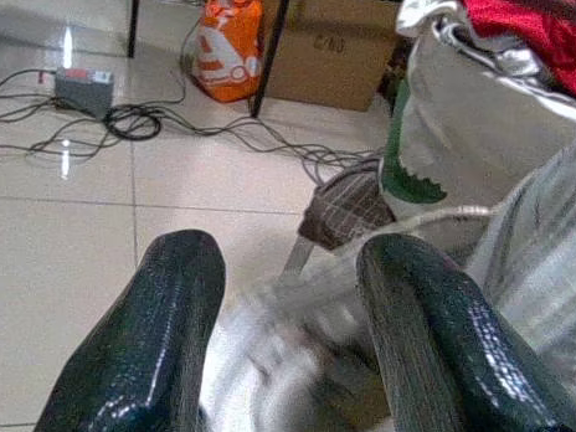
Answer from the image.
Assess if the point at (180, 349) is at a larger distance from the camera than the point at (140, 138). (yes/no) -> no
I'd like the distance from the camera to the point at (483, 4). (Unit: m) A rough figure will do. Digits only. -> 0.54
How much further away from here is the point at (122, 224) than the point at (385, 241) (m)? A rough figure will do. Digits only. -> 1.02
the depth at the point at (461, 304) (m)? A rough figure will do. Digits only. -> 0.07
The point at (454, 179) closer than 2 m to the lens? (yes/no) -> yes
